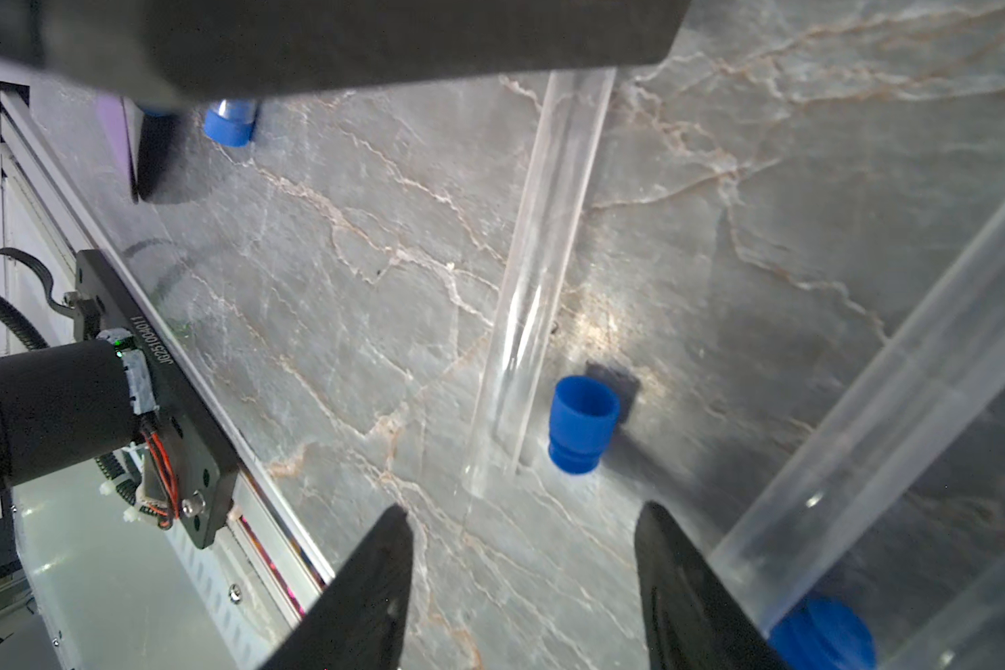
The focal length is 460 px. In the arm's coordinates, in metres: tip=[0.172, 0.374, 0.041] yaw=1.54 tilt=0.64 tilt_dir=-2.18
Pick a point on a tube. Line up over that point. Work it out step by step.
Tube: at (957, 336)
Going straight down, the gripper lands at: (586, 465)
Error right in the picture: about 0.069 m
Error up in the picture: about 0.043 m
Picture right, in the arm's axes = (cos(yaw), sin(yaw)) = (cos(1.54), sin(1.54)) = (0.031, 1.000)
Picture up, in the arm's axes = (-sin(yaw), cos(yaw)) = (-1.000, 0.031)
Move = error right * picture right + error up * picture up = 0.069 * (0.031, 1.000) + 0.043 * (-1.000, 0.031) = (-0.041, 0.070) m
Goal = tip + move = (0.172, 0.374) + (-0.041, 0.070) = (0.131, 0.444) m
Length of the move = sqrt((-0.041)^2 + 0.070^2) = 0.081 m
Lined up to begin with (within 0.02 m)? 0.081 >= 0.02, so no
